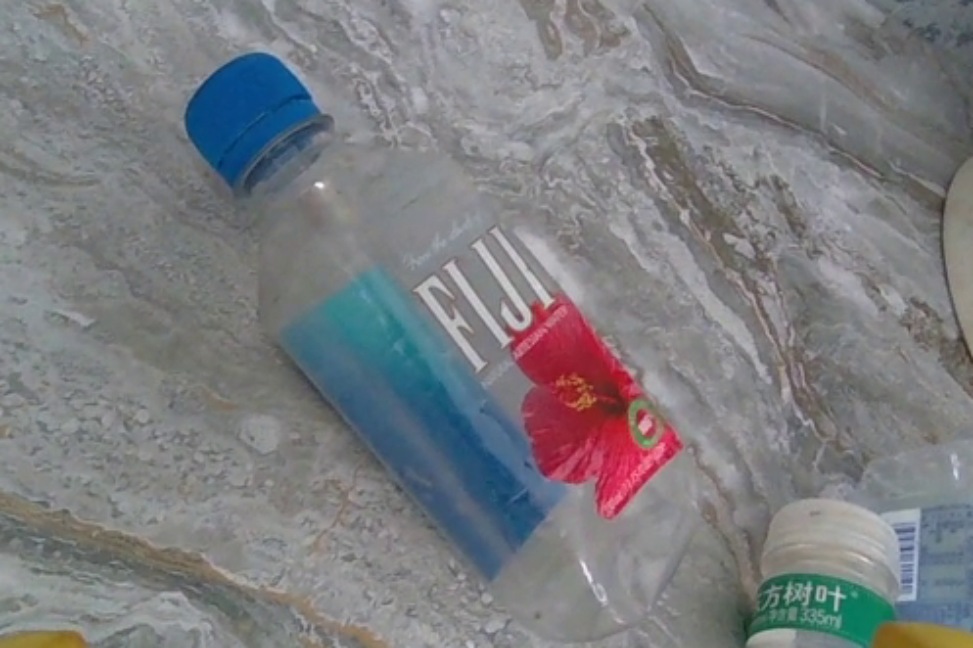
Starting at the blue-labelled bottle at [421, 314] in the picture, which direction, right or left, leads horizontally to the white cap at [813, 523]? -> Right.
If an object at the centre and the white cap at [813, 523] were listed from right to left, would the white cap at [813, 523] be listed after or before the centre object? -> Before.
